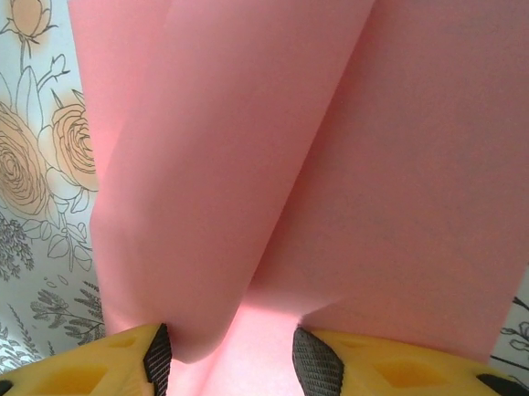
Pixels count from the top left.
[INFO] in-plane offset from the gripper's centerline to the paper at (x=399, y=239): right by 0.030 m / up by 0.036 m
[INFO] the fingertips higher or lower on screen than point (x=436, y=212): lower
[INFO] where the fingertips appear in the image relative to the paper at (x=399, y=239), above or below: below
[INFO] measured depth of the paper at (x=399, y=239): 0.069 m
